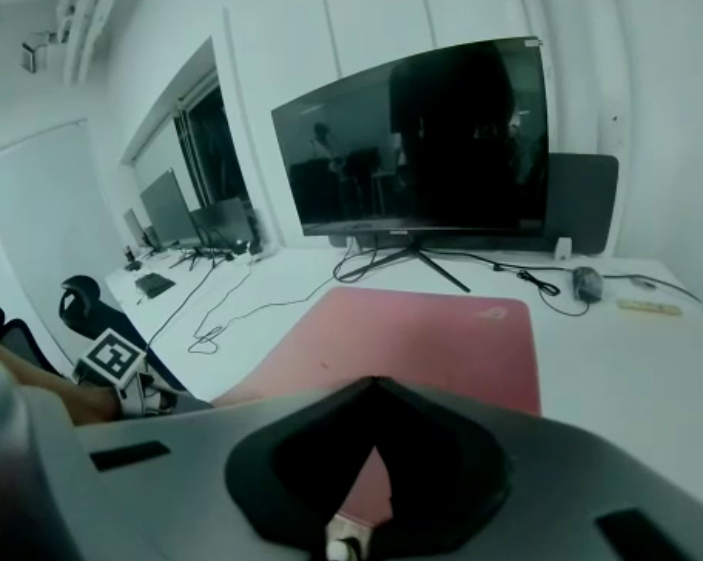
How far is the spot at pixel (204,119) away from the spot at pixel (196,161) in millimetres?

Somewhere around 295 millimeters.

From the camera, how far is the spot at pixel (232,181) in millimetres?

I'd say 1497 millimeters.

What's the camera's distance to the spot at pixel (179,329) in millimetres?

Somewhere near 608 millimeters.

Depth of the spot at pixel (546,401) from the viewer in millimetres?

I'd estimate 222 millimeters.

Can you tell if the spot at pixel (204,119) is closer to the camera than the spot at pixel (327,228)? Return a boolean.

false

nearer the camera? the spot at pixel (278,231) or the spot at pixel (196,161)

The spot at pixel (278,231) is nearer.

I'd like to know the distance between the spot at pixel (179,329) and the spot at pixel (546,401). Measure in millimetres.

Approximately 839 millimeters.

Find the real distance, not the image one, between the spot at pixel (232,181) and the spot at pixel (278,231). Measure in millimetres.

About 813 millimeters.

